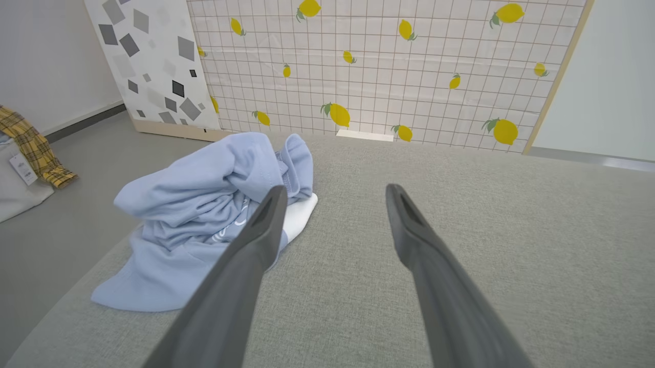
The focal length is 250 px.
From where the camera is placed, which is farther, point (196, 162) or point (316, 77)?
point (316, 77)

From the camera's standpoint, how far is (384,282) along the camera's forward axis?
0.223 metres

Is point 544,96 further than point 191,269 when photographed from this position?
Yes

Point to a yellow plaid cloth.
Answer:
[36, 148]

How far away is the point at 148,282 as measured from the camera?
218 mm

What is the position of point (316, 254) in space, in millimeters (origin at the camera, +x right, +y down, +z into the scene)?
(-10, 80, 252)

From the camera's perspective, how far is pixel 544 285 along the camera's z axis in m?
0.212

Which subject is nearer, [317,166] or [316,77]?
[317,166]

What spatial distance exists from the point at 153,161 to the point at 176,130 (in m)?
0.207

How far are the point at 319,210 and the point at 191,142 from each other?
118.2 cm

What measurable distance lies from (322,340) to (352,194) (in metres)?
0.172

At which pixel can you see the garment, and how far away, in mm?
(204, 214), 230 mm

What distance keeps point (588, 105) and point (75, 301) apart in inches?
57.16

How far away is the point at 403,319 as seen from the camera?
198 mm

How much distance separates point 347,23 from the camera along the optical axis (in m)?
0.795

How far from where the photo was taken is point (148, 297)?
0.215m

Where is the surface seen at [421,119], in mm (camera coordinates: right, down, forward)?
(348, -205, 908)

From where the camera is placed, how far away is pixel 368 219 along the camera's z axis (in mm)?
286

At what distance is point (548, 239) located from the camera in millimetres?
253
